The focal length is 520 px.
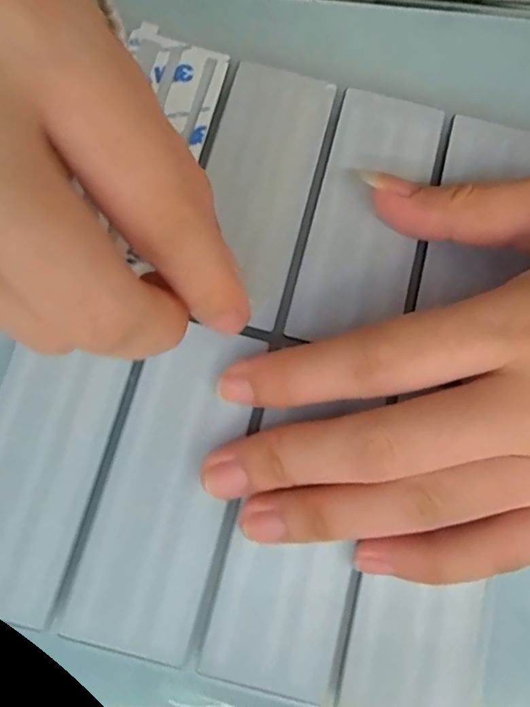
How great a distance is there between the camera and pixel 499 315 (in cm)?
12.3

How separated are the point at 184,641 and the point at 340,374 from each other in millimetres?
84

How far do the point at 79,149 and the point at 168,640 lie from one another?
0.124 m

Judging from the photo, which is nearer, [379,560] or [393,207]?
[379,560]

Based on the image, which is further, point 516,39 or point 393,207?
point 516,39

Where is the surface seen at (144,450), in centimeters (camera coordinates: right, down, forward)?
(-3.6, 2.9, 15.3)

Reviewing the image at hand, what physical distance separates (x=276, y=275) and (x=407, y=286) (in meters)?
0.042

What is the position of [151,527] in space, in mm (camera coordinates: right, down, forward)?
(-33, 50, 148)

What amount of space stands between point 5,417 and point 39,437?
1.2 cm

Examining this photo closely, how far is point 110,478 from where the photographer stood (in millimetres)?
150

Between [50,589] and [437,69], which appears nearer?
[50,589]

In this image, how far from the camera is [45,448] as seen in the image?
151 millimetres

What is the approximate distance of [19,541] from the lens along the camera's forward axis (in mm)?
144

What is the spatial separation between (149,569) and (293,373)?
68mm

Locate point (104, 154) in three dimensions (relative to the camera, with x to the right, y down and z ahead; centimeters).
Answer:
(-3.1, -3.8, 9.9)

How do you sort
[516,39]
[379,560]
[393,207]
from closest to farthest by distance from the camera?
[379,560]
[393,207]
[516,39]

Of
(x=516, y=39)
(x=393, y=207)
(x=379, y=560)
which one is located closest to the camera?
(x=379, y=560)

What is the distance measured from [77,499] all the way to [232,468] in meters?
0.046

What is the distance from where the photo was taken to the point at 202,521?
0.149 metres

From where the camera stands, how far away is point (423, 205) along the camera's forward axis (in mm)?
158

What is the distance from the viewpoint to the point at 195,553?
14.7 centimetres

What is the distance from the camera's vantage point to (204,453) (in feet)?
0.500

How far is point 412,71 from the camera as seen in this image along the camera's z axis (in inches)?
9.07
